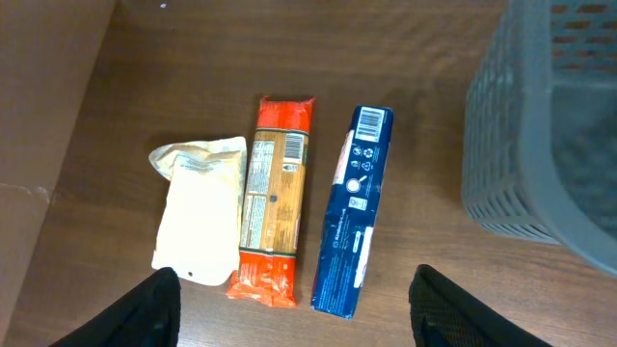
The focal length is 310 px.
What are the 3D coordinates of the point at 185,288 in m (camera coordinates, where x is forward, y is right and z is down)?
(0.078, -0.031, 0.029)

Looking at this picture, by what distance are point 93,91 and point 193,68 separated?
0.680 feet

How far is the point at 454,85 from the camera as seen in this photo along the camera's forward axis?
0.483 metres

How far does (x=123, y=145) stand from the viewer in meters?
0.555

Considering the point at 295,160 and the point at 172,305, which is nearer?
the point at 172,305

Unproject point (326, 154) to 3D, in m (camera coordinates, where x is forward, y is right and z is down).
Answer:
(0.490, 0.026, -0.031)

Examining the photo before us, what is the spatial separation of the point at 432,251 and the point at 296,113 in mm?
280

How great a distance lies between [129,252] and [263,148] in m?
0.278

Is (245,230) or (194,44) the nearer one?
(245,230)

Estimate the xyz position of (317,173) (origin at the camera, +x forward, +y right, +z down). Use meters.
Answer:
(0.486, 0.012, -0.002)

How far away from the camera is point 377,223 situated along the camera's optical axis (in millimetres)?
454

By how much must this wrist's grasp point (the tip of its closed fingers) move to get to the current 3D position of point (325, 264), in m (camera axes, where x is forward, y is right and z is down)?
(0.286, 0.020, 0.076)

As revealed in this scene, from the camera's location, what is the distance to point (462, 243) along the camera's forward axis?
1.406ft

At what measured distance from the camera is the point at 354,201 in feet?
1.303

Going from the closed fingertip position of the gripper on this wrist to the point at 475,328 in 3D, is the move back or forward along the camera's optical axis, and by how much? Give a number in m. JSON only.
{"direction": "back", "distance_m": 0.032}

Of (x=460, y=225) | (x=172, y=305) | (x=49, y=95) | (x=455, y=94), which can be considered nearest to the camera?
(x=172, y=305)

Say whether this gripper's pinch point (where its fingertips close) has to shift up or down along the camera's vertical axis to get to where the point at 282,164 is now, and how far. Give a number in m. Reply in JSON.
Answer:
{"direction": "up", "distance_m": 0.048}

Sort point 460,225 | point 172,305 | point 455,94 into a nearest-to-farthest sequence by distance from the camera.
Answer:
point 172,305 → point 460,225 → point 455,94

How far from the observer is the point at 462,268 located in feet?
1.383

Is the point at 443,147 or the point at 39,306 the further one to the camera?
the point at 39,306

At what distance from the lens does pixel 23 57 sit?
48.5cm

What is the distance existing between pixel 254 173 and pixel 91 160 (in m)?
0.325

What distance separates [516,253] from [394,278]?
0.537 ft

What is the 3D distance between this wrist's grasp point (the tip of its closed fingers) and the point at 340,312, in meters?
0.299

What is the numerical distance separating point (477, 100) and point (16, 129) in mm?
677

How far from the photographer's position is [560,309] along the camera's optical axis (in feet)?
1.286

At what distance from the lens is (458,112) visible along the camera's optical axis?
472mm
